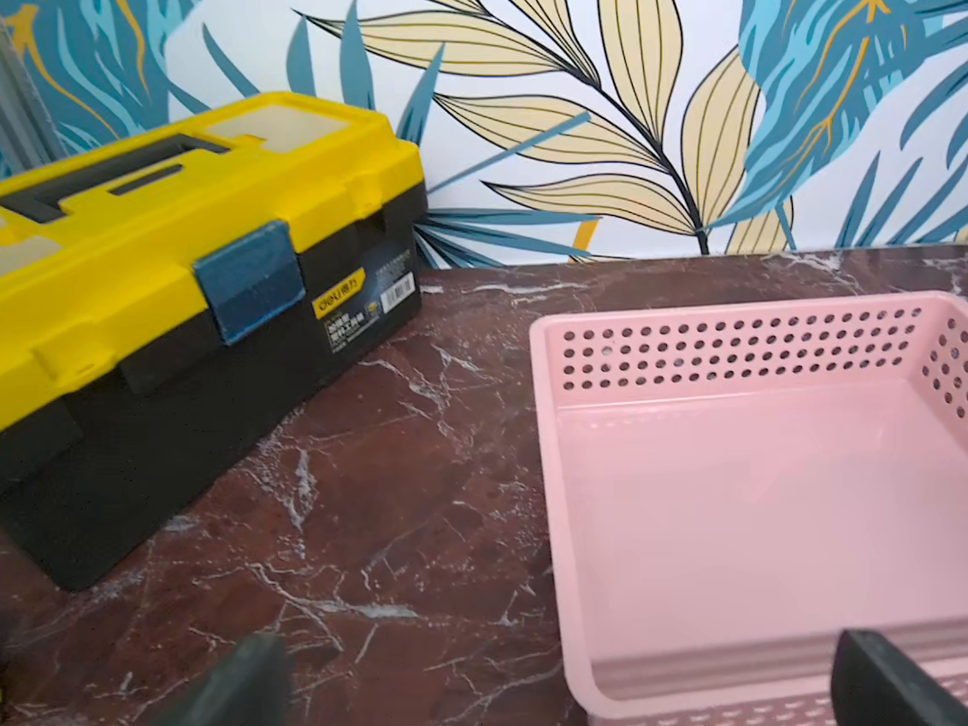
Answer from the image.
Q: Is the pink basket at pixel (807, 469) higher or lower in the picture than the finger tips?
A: higher
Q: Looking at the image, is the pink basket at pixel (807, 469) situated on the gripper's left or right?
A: right
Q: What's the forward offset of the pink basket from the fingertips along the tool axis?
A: 10.7 inches
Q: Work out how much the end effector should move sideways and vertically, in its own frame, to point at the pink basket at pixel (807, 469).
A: right 7.3 inches and down 7.5 inches
